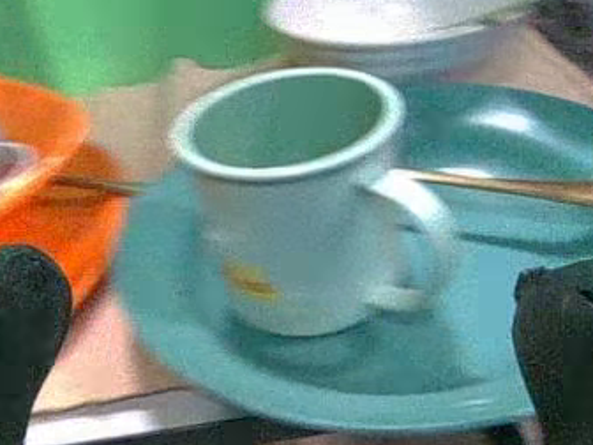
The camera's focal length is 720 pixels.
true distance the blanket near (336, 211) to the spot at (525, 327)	Not visible
camera range to the mug near (295, 216)	24.0cm
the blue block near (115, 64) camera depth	Not in this picture
range the spot at (588, 354) to the spot at (82, 276)	25.9cm
proximity winner the spot at (429, 398) vs the spot at (413, 83)	The spot at (429, 398)
